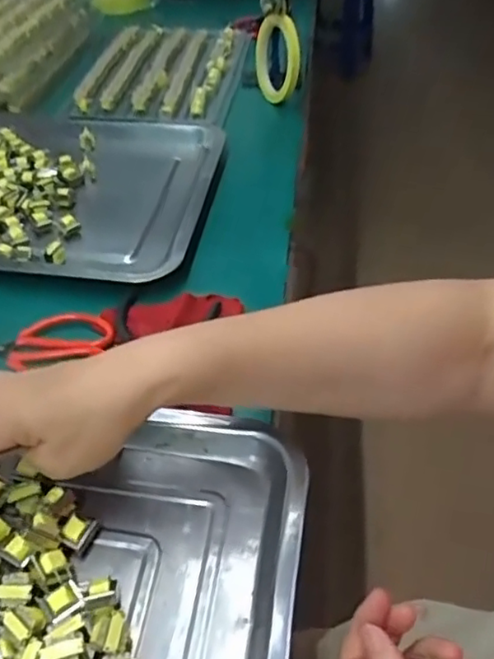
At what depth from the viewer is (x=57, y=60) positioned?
839 mm

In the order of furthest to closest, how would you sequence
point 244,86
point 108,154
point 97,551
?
point 244,86
point 108,154
point 97,551

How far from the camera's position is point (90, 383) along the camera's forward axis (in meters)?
0.305

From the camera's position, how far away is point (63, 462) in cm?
30.6

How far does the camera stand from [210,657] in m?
0.297

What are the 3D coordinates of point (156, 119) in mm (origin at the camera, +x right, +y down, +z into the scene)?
(-107, -245, 715)

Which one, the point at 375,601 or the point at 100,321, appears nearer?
the point at 375,601

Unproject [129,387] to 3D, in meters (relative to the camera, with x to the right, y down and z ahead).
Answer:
(-0.060, 0.030, 0.305)

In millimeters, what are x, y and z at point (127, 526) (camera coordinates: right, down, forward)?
(-70, 115, 351)

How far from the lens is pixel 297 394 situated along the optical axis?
0.345 meters

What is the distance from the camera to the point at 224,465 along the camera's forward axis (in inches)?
14.87

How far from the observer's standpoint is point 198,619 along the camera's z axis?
311mm

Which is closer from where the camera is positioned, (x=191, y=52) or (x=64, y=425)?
(x=64, y=425)

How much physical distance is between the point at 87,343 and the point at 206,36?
607 millimetres

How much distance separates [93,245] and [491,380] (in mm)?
365

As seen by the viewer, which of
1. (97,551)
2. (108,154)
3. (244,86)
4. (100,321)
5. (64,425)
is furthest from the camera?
(244,86)

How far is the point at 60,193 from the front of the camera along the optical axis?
58.7cm

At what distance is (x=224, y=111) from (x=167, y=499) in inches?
21.23

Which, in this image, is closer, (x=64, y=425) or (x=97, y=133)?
(x=64, y=425)

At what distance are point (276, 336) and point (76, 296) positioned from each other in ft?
0.801

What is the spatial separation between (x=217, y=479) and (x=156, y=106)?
20.46 inches

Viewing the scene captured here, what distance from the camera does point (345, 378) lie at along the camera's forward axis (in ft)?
1.132

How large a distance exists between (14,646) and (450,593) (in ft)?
2.316
